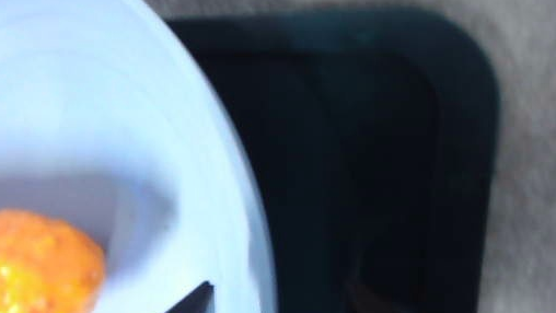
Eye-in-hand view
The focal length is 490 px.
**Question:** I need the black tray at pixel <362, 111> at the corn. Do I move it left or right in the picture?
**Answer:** Left

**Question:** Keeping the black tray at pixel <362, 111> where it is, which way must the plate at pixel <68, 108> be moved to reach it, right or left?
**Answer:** Right

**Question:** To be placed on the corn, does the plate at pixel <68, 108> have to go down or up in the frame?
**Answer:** Down

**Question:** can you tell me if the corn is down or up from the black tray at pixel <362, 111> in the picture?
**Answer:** Down

